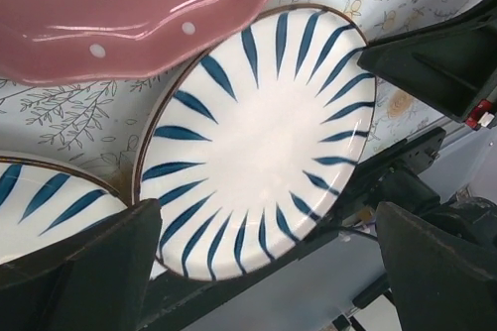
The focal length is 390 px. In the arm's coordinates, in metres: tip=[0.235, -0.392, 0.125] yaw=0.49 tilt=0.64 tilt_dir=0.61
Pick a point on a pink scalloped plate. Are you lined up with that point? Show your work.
Pink scalloped plate: at (70, 1)
Where the gripper would land if lowered straight down: (153, 82)
Error right in the picture ≈ -0.026 m
Error up in the picture ≈ 0.055 m
Picture right, in the arm's axes = (cos(yaw), sin(yaw)) = (cos(0.49), sin(0.49)) = (0.882, 0.471)
Picture up, in the arm's axes = (-sin(yaw), cos(yaw)) = (-0.471, 0.882)
Move = error right × picture right + error up × picture up = -0.026 × (0.882, 0.471) + 0.055 × (-0.471, 0.882) = (-0.049, 0.036) m
New position = tip + move = (0.235, -0.392) + (-0.049, 0.036) = (0.186, -0.356) m
Length of the move = √((-0.049)² + 0.036²) = 0.061 m
Lined up (within 0.02 m)? 0.061 ≥ 0.02, so no
